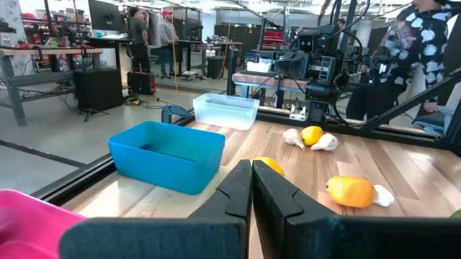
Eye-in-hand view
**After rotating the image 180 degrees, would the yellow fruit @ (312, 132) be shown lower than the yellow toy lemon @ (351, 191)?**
Yes

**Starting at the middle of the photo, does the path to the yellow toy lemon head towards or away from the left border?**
Away from

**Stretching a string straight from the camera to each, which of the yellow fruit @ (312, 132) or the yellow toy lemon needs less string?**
The yellow toy lemon

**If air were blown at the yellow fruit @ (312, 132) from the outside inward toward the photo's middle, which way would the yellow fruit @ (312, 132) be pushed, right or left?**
Left

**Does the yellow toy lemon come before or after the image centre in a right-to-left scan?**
Before

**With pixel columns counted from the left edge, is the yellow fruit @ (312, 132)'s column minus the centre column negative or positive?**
Positive

